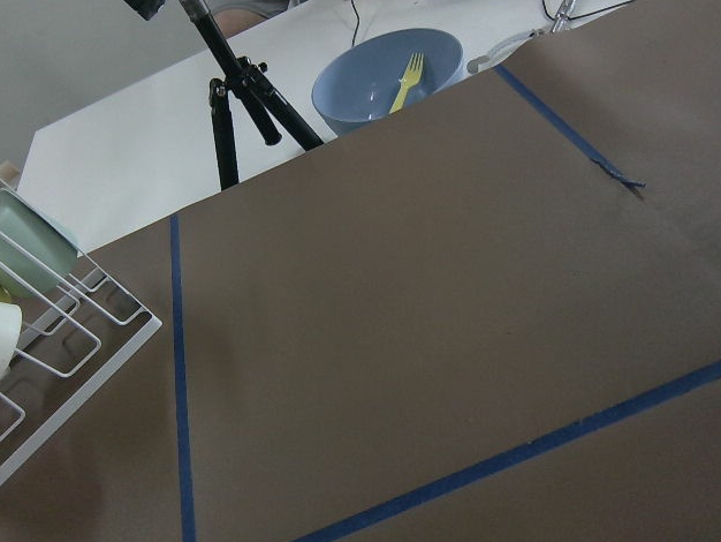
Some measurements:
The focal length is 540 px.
Input: Camera distance of the point at 142,526, in centimetres?
Output: Depth: 38.0 centimetres.
Input: how far away is the point at 316,463 from the camera in this shot
[centimetres]
Output: The point at 316,463 sits about 36.7 centimetres away.
Input: In terms of depth, which comes first from the camera: the point at 658,235 or the point at 447,200?
Output: Going with the point at 658,235.
Input: In terms of depth, which comes first from the camera: the point at 498,67 or the point at 516,210?
Output: It's the point at 516,210.
